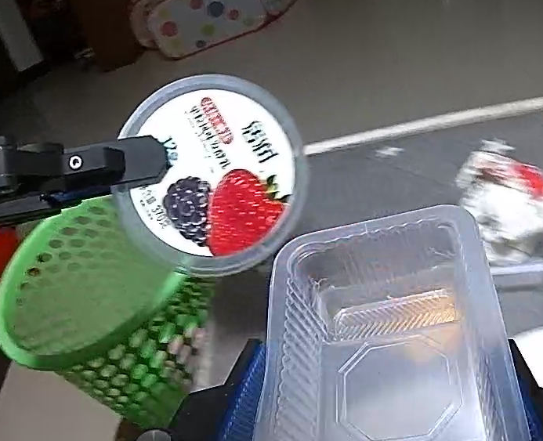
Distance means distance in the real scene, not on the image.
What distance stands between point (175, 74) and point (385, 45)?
1.249 m

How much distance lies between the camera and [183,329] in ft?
1.437

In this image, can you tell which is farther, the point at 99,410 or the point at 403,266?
the point at 99,410

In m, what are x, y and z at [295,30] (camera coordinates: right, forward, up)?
(0.108, 2.717, 1.125)

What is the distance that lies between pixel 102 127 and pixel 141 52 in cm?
111.5

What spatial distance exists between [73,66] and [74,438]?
3653 mm

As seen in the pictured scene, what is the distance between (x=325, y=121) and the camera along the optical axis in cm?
181.4

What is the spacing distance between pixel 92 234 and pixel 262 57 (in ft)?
6.972

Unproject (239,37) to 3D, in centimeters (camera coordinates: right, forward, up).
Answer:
(-23.8, 289.8, 113.7)

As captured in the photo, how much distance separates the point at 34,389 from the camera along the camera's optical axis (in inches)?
47.85

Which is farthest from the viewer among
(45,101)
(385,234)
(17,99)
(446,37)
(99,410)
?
(17,99)

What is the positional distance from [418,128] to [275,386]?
0.333 meters

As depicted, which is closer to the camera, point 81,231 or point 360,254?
point 360,254

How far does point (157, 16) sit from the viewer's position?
2761mm

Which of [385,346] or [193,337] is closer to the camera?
[385,346]

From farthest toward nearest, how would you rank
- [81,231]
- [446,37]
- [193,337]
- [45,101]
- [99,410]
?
1. [45,101]
2. [446,37]
3. [99,410]
4. [81,231]
5. [193,337]

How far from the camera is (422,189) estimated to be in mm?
345

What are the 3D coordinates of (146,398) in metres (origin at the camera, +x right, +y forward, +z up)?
(-0.134, 0.462, -0.178)

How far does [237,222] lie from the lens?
0.201 metres

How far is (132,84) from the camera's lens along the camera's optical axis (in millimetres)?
2887

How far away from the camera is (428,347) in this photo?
0.132 meters

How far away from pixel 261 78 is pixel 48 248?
1.906 meters

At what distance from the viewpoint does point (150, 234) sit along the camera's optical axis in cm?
19.7
